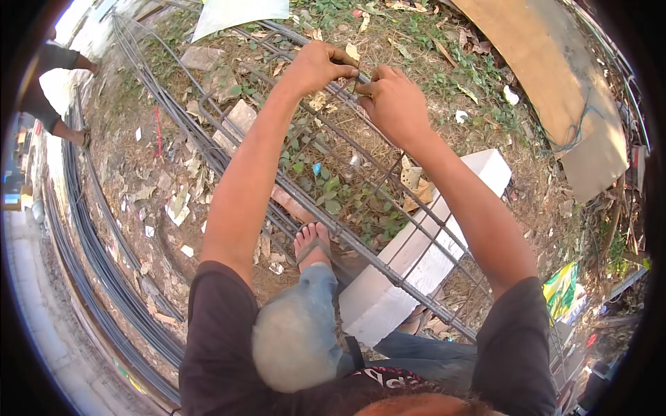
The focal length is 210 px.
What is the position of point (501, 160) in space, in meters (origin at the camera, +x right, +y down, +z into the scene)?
(0.442, -0.116, 0.421)

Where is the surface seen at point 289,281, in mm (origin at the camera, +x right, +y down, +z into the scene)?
(-136, 245, 644)

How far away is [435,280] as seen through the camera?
0.433 m

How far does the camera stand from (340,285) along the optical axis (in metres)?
0.638

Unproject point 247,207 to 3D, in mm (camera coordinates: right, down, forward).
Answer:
(-108, 3, 259)

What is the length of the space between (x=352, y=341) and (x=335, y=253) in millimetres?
286

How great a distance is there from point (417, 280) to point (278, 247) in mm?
412

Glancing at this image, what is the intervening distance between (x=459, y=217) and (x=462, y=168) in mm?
64

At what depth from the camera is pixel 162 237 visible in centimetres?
62.9

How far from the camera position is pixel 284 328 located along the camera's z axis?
7.63 inches

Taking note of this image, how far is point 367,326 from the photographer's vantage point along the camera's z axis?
434mm

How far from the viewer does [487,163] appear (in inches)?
16.50

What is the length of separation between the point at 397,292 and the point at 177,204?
75.0cm

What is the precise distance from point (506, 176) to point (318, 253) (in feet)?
1.857

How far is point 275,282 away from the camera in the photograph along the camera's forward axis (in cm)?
64.9

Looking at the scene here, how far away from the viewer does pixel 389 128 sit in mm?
263

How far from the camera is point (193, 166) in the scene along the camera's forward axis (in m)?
0.635

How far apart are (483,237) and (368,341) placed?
1.241 feet
